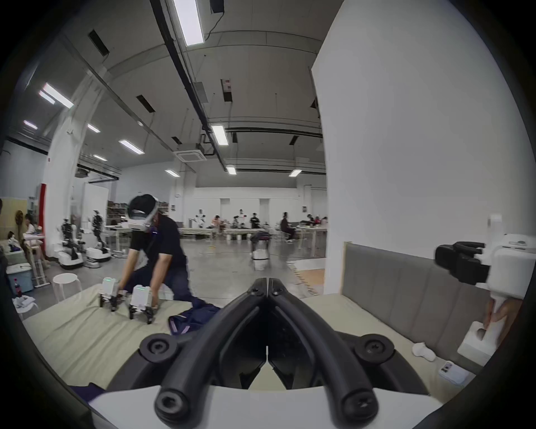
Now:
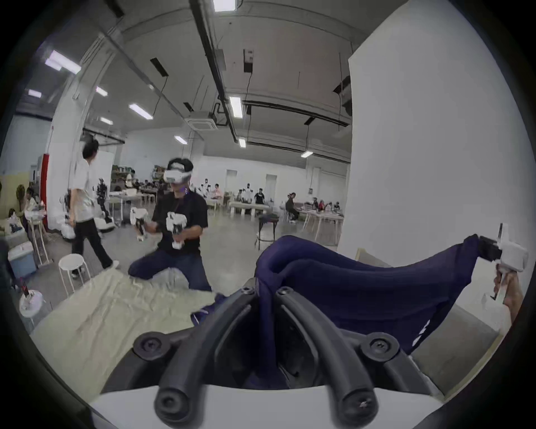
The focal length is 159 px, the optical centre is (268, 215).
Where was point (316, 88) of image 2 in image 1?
[294, 107]
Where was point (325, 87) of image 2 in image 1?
[302, 104]
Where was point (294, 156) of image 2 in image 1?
[284, 177]
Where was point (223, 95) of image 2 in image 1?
[206, 124]
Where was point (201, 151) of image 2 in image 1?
[194, 183]
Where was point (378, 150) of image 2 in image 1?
[346, 143]
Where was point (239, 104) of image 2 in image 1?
[223, 132]
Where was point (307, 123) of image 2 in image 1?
[292, 143]
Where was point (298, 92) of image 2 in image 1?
[277, 113]
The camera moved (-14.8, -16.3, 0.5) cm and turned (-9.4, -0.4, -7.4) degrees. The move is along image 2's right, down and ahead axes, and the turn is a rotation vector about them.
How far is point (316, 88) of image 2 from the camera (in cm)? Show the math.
In image 1: (294, 107)
Lens distortion: too large to triangulate
Depth by eye ≈ 445.9 cm
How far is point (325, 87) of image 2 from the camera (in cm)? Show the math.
In image 1: (302, 104)
Lens distortion: too large to triangulate
Depth by eye ≈ 429.9 cm
